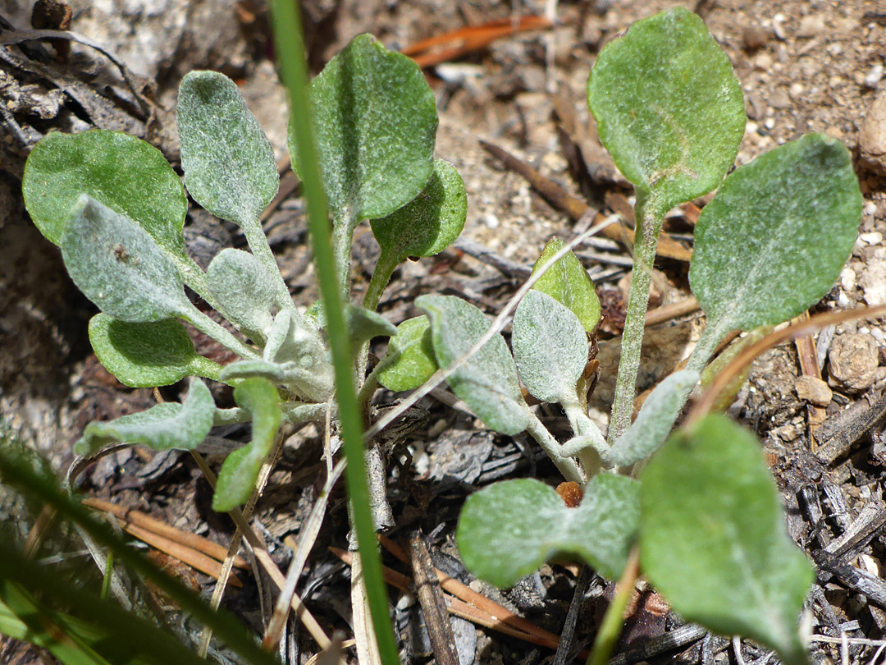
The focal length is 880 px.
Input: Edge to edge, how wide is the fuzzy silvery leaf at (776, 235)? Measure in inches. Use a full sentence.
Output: The real-world width of the fuzzy silvery leaf at (776, 235) is close to 0.6 inches.
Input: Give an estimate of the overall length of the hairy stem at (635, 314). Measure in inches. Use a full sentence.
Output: The longest measurement of the hairy stem at (635, 314) is around 1.2 inches.
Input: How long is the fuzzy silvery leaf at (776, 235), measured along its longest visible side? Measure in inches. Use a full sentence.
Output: Along its longest axis, the fuzzy silvery leaf at (776, 235) measures 1.0 inches.
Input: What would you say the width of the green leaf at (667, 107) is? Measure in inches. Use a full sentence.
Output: The green leaf at (667, 107) is approximately 0.7 inches in width.
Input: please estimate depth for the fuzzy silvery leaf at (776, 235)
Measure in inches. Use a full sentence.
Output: From the viewpoint of this photo, the fuzzy silvery leaf at (776, 235) is 3.9 inches away.
